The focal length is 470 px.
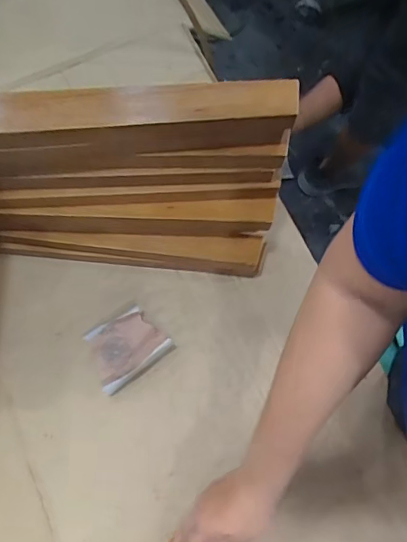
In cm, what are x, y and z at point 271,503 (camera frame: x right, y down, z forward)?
(6.6, 22.7, 44.9)

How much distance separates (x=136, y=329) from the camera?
0.65m

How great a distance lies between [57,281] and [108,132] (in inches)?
10.40

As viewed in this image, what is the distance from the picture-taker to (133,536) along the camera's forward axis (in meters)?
0.56

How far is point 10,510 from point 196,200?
0.46 meters

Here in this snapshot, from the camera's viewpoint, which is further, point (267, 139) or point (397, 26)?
point (397, 26)

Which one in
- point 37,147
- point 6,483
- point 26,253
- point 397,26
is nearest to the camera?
point 37,147

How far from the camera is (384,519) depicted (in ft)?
1.91

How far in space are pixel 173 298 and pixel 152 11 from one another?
454 mm

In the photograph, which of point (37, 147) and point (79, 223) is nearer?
point (37, 147)

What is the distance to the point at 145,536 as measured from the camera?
1.848 ft

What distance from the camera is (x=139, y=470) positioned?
59.6 cm

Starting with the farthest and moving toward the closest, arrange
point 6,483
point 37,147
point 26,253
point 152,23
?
point 152,23 > point 26,253 > point 6,483 > point 37,147

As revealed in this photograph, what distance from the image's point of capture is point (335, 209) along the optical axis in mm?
1472

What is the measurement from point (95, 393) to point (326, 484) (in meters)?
0.33

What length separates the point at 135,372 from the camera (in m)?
0.62

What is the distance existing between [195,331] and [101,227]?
19.4 centimetres

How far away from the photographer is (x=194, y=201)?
61.4 centimetres

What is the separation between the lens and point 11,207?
0.60 meters

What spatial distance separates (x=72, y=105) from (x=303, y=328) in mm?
329

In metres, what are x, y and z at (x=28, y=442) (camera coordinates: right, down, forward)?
(-0.232, 0.227, 0.602)

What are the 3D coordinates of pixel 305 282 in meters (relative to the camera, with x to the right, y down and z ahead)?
(0.148, 0.017, 0.688)
